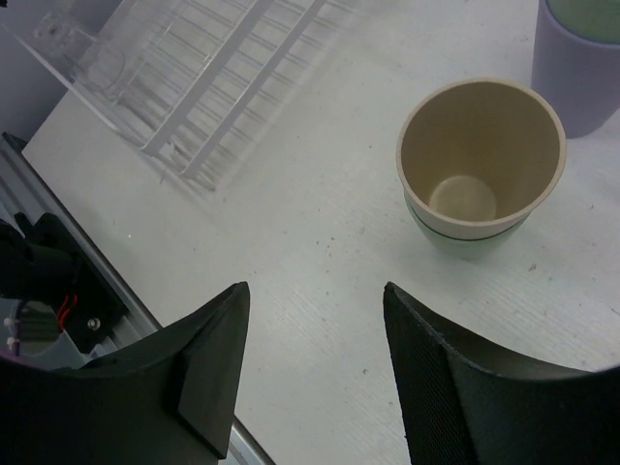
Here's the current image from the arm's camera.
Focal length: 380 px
Does the purple cup seen at 575,70 have to shift right or left so it's in the horizontal middle of the photo?
1) left
2) right
1
gripper right or left of the tan-brown cup seen at 480,157?
1) right
2) left
2
If the purple cup seen at 575,70 were slid to the tan-brown cup seen at 480,157, which way would it move in the image, down or up?
1) up
2) down
2
